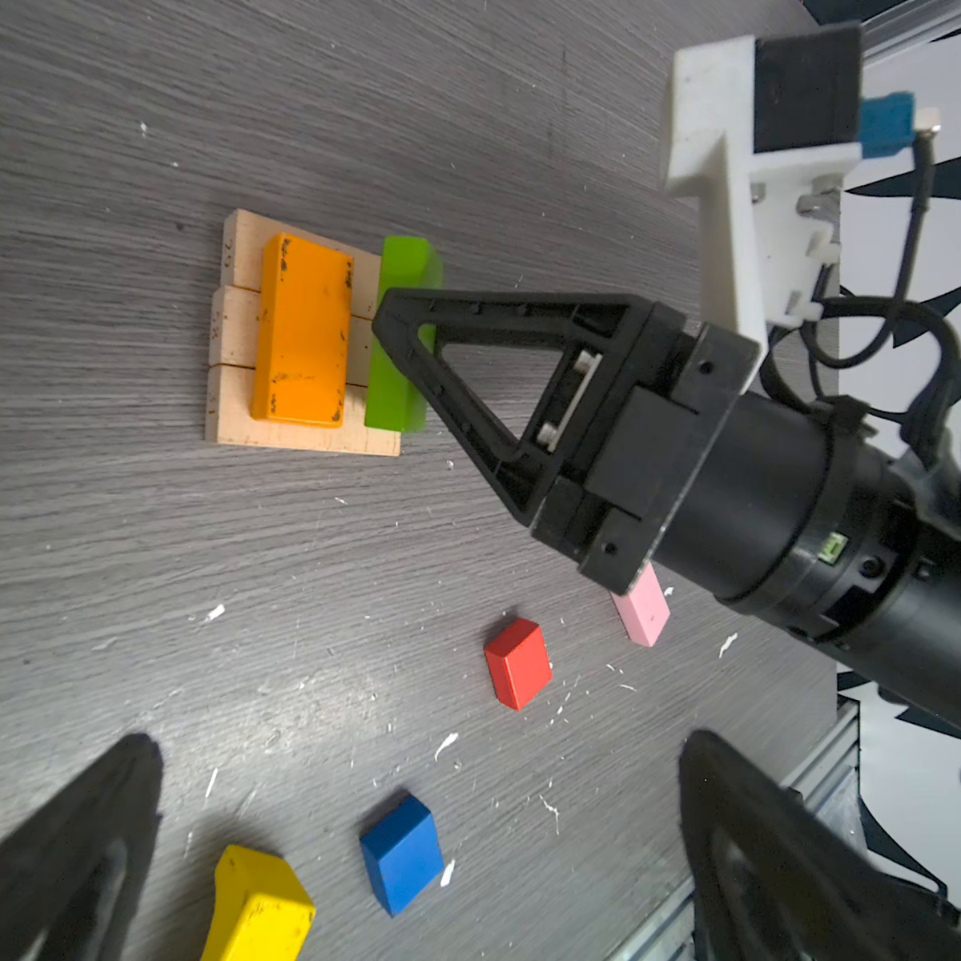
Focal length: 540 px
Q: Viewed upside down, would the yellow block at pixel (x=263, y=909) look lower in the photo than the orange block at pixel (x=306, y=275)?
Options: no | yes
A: no
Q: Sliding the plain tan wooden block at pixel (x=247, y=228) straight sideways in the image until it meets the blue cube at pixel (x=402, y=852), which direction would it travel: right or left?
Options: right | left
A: right
